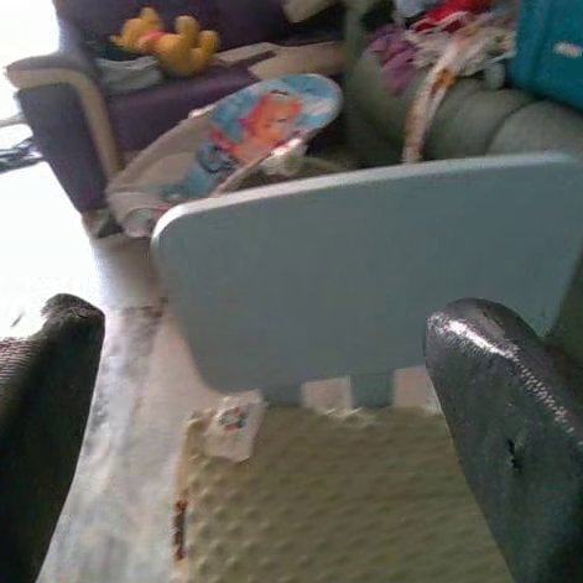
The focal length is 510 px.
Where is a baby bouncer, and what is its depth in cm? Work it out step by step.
Pixel: (261, 124)
Edges: (108, 200), (340, 100)
Span in the image = √((340 − 108)² + (200 − 100)²) = 253 px
True span ≈ 66.9 cm
Depth = focal length × true span ÷ span in the image = 510 × 66.9 ÷ 253 = 134.9 cm
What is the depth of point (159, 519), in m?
0.886
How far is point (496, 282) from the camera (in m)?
0.454
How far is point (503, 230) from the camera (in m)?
0.429
